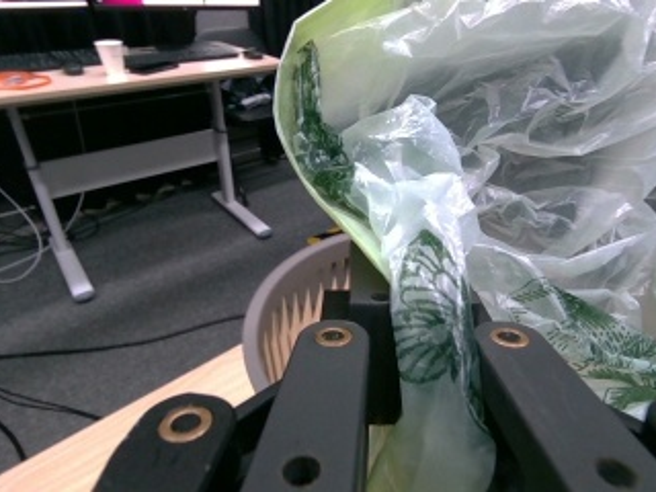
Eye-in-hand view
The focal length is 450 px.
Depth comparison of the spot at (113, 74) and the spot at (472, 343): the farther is the spot at (113, 74).
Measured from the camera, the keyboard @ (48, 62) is 1.5 m away.
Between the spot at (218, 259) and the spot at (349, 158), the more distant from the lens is the spot at (218, 259).
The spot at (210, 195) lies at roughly 2.4 m from the camera.
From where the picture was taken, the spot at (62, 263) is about 1.8 m away.
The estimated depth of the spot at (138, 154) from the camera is 1.9 m.
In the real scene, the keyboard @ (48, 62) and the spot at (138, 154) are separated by 0.5 m, point to point.
